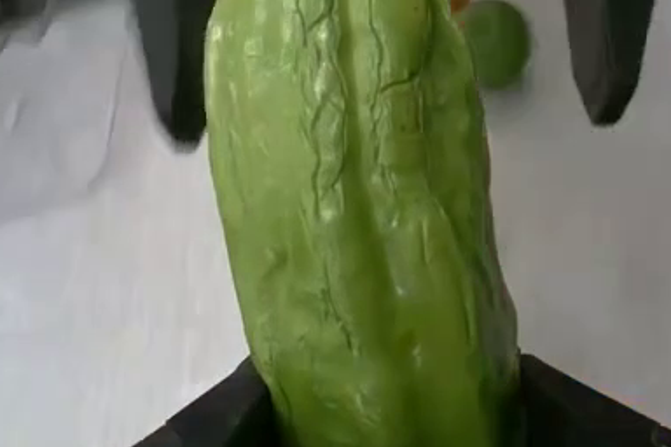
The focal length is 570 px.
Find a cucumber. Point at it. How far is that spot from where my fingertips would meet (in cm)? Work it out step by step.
Where the fingertips would meet: pixel (397, 383), depth ≈ 11.0 cm
Cucumber: pixel (348, 138), depth ≈ 8.0 cm
Ahead = object depth - fingertip depth = 8.0 - 11.0 = -3.0 cm
Right of the fingertips ≈ -1.0 cm
Down from the fingertips ≈ -4.0 cm
Straight-line distance = √(ahead² + right² + down²) = √((-3.0)² + (-1.0)² + (-4.0)²) = 5.1 cm
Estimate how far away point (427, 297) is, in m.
0.08
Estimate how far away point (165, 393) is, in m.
0.29
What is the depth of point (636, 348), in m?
0.25
